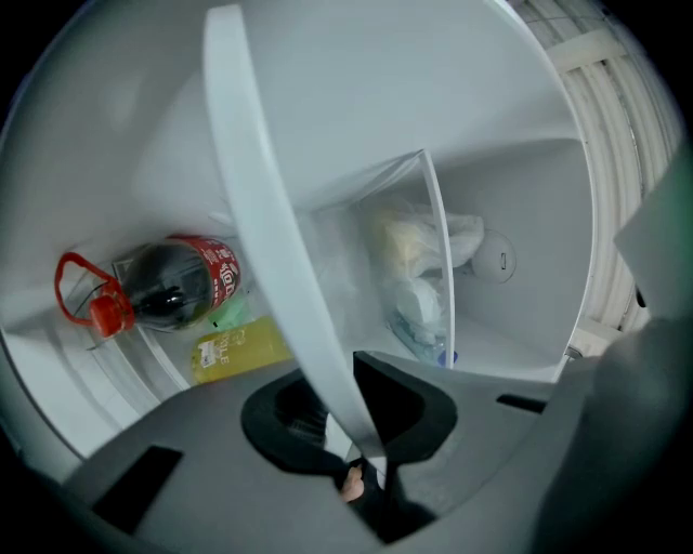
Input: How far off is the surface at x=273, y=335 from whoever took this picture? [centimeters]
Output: 20.5 cm
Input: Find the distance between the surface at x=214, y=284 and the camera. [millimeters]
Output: 162 mm
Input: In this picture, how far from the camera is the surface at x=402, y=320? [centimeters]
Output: 41.3 cm
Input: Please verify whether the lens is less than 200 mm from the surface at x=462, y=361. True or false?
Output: false
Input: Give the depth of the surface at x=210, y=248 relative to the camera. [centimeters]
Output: 17.5 cm
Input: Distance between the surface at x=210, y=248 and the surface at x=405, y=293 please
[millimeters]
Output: 341 mm
